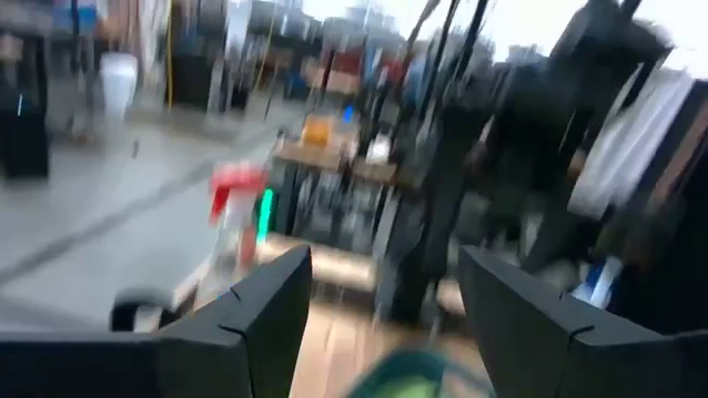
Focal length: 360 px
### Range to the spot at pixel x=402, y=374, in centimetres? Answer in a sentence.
The spot at pixel x=402, y=374 lies at roughly 46 cm from the camera.

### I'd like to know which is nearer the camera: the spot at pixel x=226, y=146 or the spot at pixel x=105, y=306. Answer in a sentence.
Between the spot at pixel x=226, y=146 and the spot at pixel x=105, y=306, the one closer to the camera is the spot at pixel x=105, y=306.

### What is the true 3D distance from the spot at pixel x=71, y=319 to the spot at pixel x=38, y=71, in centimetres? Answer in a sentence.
The spot at pixel x=71, y=319 and the spot at pixel x=38, y=71 sit about 298 cm from each other.

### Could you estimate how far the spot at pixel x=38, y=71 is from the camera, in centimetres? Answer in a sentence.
The range from the camera to the spot at pixel x=38, y=71 is 332 cm.

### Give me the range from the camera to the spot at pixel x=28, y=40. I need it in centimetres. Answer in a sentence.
The z-distance from the camera to the spot at pixel x=28, y=40 is 312 cm.

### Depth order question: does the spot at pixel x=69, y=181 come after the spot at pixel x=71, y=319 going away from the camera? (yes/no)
Yes.

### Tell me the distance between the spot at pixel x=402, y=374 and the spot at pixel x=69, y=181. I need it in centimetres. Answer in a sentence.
The distance from the spot at pixel x=402, y=374 to the spot at pixel x=69, y=181 is 319 cm.

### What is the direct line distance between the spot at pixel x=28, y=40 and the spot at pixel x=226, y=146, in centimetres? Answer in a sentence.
The spot at pixel x=226, y=146 lies at a distance from the spot at pixel x=28, y=40 of about 194 cm.

